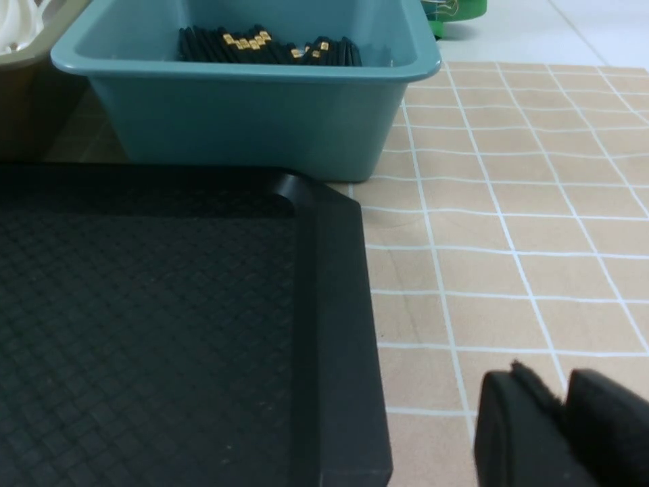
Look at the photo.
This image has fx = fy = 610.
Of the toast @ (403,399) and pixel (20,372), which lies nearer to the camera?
I can't see the toast here.
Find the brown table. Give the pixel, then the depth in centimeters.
(549,237), 37.7 centimetres
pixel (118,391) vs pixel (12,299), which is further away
pixel (12,299)
